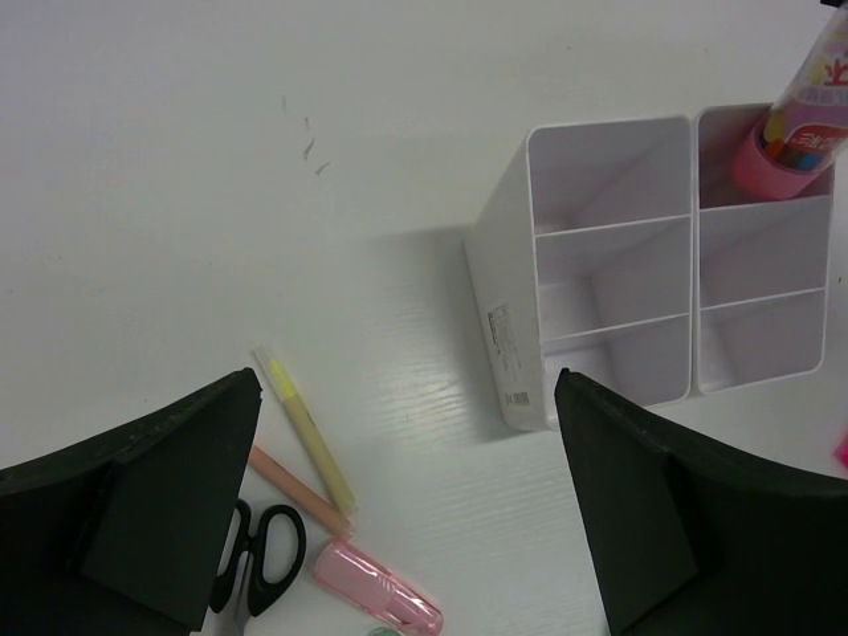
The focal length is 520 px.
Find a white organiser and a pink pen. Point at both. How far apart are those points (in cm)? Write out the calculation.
White organiser: pixel (596, 232), depth ≈ 27.2 cm
Pink pen: pixel (349, 573), depth ≈ 30.5 cm
Offset in the image plane ≈ 23.8 cm
Depth offset = 30.5 - 27.2 = 3.3 cm
Straight-line distance = √(offset in the image plane² + depth offset²) = √(23.8² + 3.3²) = 24.0 cm
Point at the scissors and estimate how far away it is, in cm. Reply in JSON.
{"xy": [257, 592], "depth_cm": 29.5}
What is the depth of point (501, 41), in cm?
42.0
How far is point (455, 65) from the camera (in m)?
0.41
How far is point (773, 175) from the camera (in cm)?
28.5
